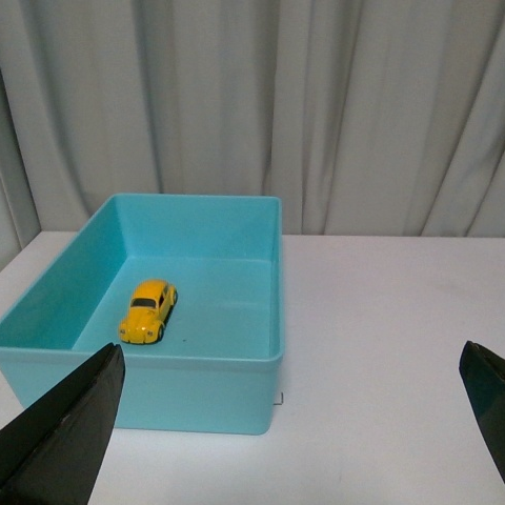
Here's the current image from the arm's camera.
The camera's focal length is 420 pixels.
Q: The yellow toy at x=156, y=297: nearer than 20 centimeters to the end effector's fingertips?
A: no
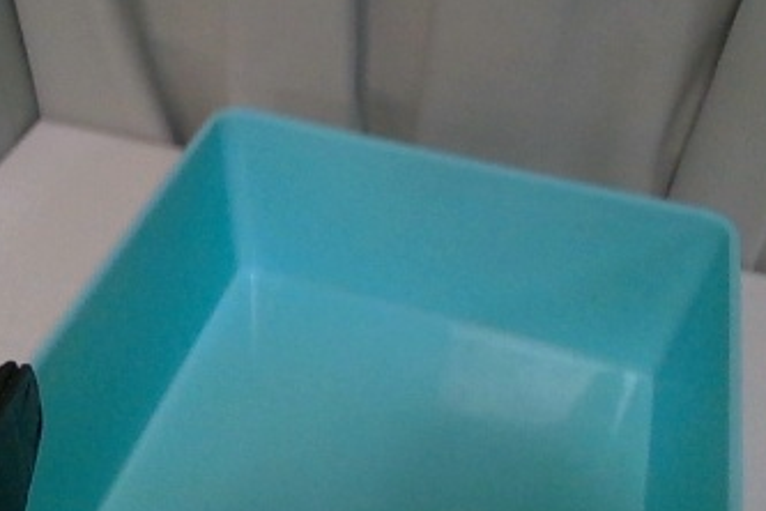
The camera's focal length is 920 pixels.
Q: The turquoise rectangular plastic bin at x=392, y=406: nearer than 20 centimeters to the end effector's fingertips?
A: no
